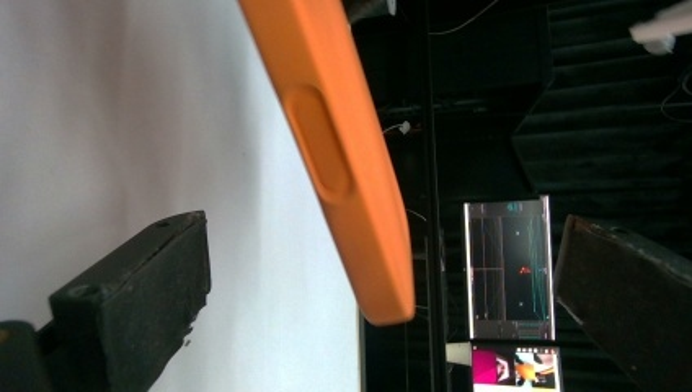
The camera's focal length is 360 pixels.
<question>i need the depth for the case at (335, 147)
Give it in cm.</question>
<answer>Approximately 8.7 centimetres.</answer>
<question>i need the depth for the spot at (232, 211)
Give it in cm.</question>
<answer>Approximately 18.4 centimetres.</answer>
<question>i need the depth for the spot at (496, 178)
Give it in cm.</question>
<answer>Approximately 173.9 centimetres.</answer>
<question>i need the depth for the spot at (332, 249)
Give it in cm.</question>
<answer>Approximately 33.8 centimetres.</answer>
